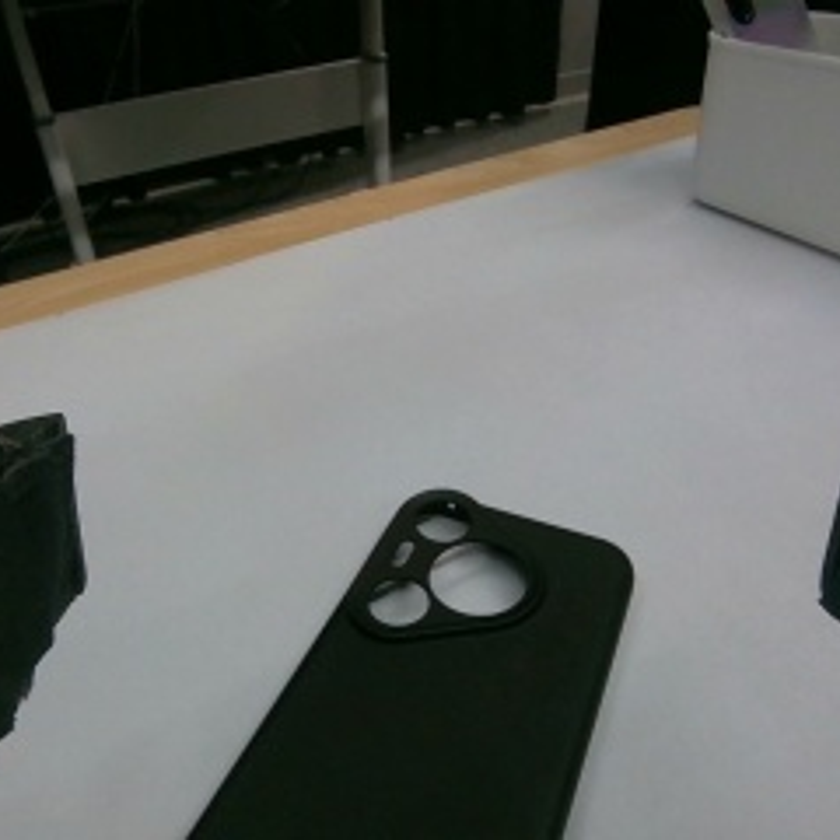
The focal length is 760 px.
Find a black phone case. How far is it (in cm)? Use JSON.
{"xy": [421, 743], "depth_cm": 18.7}
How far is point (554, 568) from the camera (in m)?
0.230
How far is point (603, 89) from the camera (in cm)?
153.8
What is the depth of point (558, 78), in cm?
268.6
